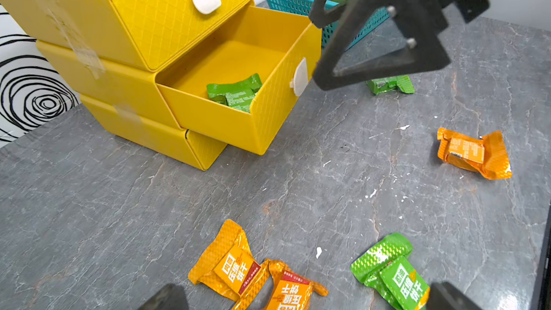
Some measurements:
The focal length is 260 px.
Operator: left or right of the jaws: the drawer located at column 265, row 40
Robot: I'm going with left.
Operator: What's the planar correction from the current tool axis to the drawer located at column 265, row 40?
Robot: Go 2.4 inches to the left and 1.7 inches up.
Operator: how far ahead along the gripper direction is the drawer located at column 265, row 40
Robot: About 14.1 inches.
